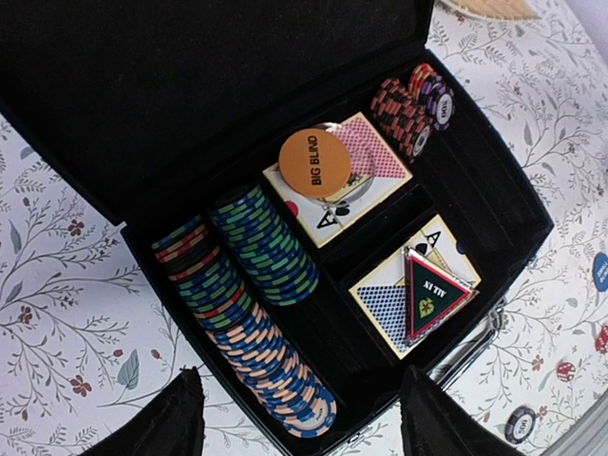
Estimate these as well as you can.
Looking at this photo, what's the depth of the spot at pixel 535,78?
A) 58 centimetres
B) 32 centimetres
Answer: B
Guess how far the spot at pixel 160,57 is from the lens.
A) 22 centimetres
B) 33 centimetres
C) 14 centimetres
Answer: C
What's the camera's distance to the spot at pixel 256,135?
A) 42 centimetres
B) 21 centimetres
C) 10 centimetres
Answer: B
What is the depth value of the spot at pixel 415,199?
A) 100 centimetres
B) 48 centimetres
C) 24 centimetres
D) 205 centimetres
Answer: C
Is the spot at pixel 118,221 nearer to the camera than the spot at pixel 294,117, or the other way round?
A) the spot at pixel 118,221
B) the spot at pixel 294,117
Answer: A
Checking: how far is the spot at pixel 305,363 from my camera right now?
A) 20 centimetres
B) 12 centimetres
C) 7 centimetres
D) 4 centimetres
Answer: A
